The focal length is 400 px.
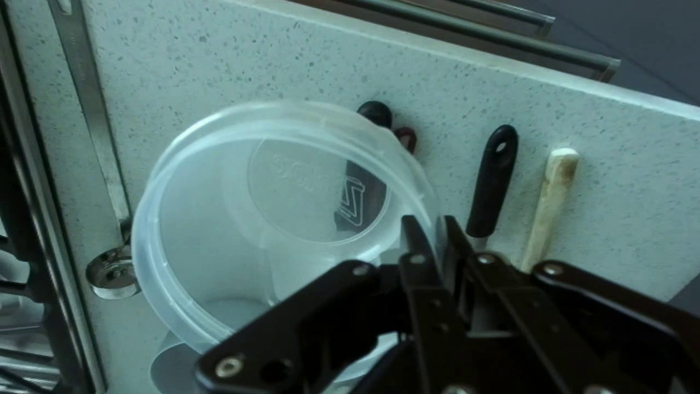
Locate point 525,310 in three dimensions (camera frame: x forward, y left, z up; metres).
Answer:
(0.094, -0.041, -0.026)

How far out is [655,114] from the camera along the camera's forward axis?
0.318m

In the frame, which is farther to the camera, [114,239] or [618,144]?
[114,239]

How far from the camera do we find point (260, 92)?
30.6 cm

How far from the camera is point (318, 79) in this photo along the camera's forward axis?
0.300 meters

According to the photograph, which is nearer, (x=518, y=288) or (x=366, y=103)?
(x=518, y=288)

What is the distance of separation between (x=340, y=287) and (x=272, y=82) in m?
0.228

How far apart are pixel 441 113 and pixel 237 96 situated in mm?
158

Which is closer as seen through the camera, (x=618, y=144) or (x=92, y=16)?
(x=92, y=16)

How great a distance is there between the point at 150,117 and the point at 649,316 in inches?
13.20

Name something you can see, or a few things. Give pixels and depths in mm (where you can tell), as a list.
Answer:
- dark handle (375, 114)
- clear plastic container (234, 219)
- pale handle (551, 203): 354 mm
- black handle (494, 178): 329 mm

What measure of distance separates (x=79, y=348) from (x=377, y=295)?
0.524m

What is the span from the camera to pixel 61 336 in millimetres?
450

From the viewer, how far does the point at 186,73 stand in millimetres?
298

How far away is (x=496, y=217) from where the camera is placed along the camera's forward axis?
36.3cm

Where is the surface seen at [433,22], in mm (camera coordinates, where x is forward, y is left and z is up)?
(342, -68, 150)

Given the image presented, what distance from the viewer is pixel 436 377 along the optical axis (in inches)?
2.83

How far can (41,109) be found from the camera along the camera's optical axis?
31.9 centimetres
